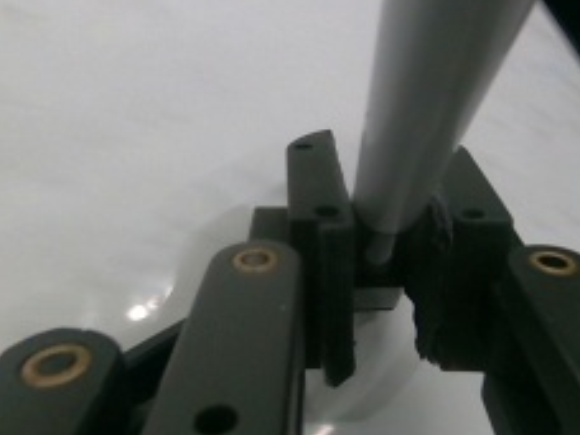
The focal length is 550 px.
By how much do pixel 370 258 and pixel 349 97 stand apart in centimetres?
5.4

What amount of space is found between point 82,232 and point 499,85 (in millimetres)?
127

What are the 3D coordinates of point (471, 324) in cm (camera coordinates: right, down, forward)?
(2.9, 1.7, 8.5)

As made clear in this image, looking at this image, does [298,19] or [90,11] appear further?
[298,19]

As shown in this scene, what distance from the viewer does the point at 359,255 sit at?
0.318 feet

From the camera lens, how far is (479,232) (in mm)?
79

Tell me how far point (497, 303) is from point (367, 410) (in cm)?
4.2

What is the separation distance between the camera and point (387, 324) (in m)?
0.115

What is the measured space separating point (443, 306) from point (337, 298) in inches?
0.66

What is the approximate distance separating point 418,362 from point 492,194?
0.047 metres

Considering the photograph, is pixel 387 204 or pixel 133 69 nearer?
pixel 387 204

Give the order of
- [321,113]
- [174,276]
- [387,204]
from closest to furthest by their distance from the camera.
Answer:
[387,204] < [174,276] < [321,113]

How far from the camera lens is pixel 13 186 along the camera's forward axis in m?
0.097

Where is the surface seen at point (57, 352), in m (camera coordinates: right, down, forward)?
(-0.026, 0.015, 0.065)

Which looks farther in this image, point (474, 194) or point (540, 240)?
point (540, 240)

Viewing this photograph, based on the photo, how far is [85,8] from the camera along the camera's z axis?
0.114m

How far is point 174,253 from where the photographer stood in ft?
0.342

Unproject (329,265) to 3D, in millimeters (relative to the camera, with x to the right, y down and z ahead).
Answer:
(6, 7, 82)

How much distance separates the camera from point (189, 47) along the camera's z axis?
12.2cm

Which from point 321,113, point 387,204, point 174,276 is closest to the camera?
point 387,204

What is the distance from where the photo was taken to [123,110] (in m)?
0.110

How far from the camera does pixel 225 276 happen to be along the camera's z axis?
75 mm
